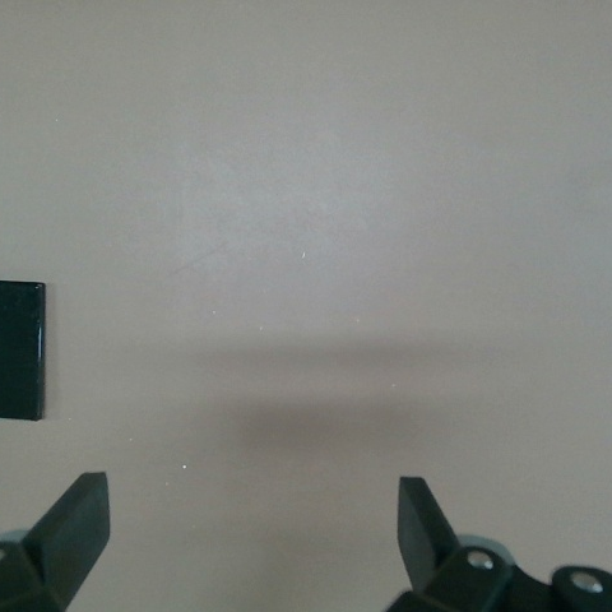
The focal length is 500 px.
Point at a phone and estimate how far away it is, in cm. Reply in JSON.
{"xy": [12, 305], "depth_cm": 54.8}
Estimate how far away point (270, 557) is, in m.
0.575
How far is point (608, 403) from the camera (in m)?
0.554
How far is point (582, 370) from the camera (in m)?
0.551
